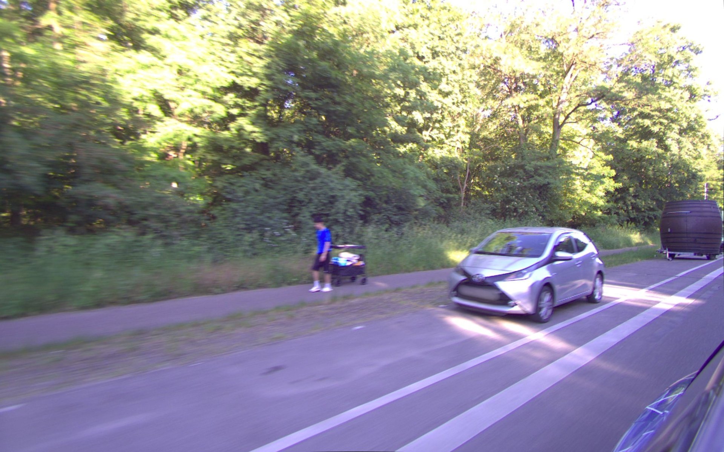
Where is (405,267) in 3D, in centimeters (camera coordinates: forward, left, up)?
(1210, -157, -144)

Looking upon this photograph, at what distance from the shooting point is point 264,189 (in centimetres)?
1285

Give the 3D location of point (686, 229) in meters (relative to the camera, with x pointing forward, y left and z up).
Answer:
(17.62, -15.48, -0.34)

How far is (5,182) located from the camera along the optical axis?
656cm

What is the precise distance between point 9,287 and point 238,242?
426 centimetres

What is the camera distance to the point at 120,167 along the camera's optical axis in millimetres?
9262

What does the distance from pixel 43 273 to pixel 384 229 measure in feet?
32.8

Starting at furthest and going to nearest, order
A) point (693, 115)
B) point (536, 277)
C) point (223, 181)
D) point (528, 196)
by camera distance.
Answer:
1. point (693, 115)
2. point (528, 196)
3. point (223, 181)
4. point (536, 277)

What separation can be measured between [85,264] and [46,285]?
883 mm

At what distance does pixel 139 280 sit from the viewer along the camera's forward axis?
24.1ft

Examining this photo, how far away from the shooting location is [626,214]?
116ft

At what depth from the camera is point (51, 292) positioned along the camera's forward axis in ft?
21.4

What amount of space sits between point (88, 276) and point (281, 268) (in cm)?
396

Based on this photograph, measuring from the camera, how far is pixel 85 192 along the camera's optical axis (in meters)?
7.87

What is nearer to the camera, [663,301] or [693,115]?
[663,301]

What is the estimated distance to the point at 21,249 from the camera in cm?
781

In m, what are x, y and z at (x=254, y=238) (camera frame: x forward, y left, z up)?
(10.11, 2.76, -0.43)

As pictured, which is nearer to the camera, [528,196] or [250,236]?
[250,236]

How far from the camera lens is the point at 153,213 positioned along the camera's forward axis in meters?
8.74

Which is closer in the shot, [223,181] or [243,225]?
[243,225]

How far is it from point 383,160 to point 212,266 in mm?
10324

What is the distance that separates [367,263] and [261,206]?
12.9 feet

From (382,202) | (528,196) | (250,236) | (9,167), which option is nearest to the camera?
(9,167)
